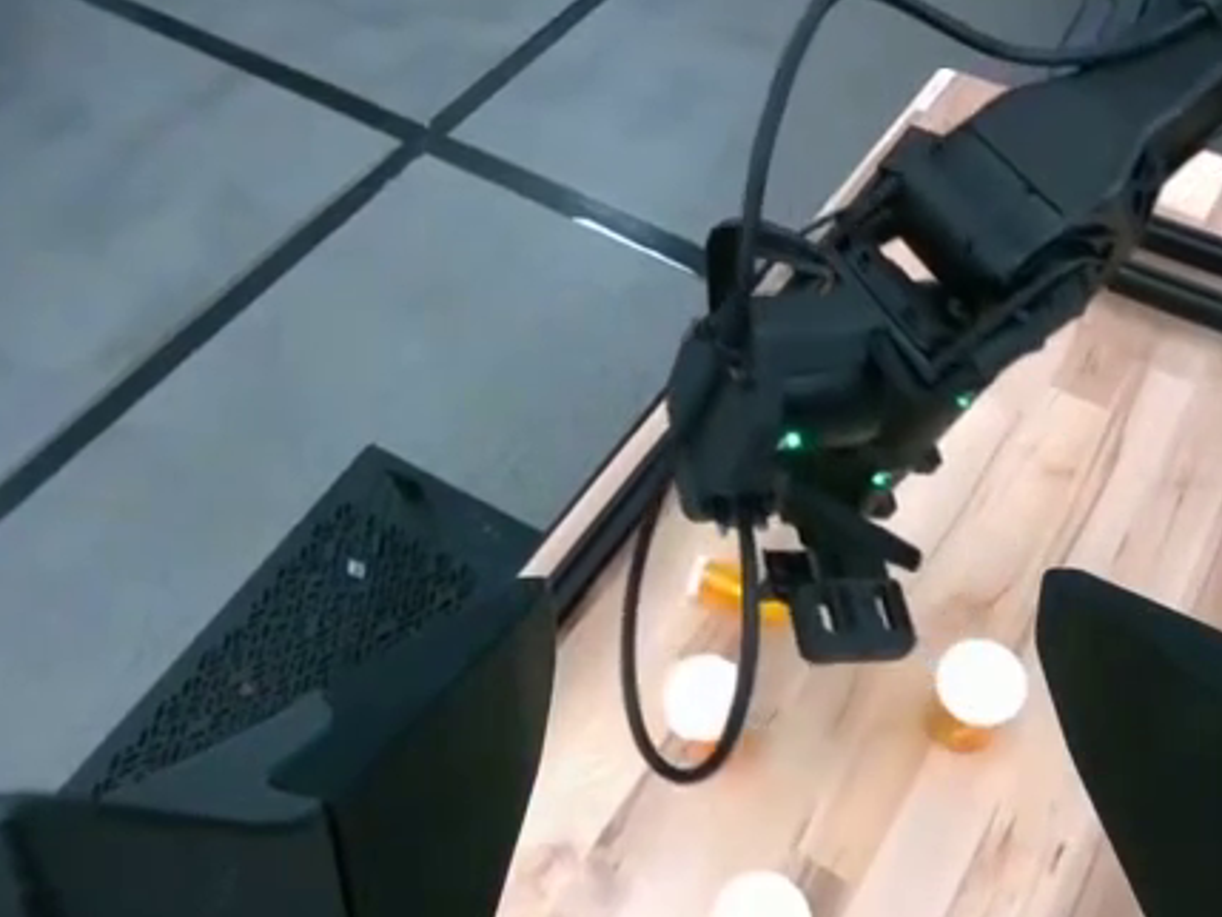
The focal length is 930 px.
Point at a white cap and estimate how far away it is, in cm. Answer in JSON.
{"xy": [978, 667], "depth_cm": 47.6}
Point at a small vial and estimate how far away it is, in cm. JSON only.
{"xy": [713, 588], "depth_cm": 57.8}
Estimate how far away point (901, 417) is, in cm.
35.7
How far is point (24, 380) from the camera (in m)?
1.812
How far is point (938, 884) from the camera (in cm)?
48.1
